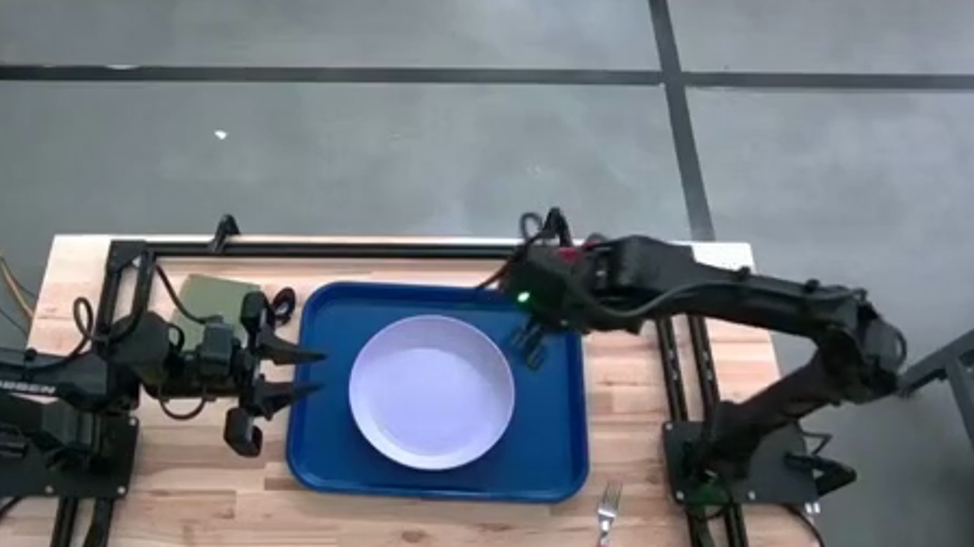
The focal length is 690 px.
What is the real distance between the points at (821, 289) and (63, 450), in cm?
89.0
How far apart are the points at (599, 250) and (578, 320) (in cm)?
7.5
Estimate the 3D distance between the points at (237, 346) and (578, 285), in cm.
38.0
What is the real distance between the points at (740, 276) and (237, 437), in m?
0.54
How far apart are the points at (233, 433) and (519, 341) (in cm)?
34.9
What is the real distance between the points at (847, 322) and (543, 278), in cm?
27.6
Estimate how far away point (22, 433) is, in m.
0.87
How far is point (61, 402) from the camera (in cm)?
90.5
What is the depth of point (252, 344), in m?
0.81
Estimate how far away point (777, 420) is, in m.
0.82
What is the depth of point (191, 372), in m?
0.78
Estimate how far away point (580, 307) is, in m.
0.69
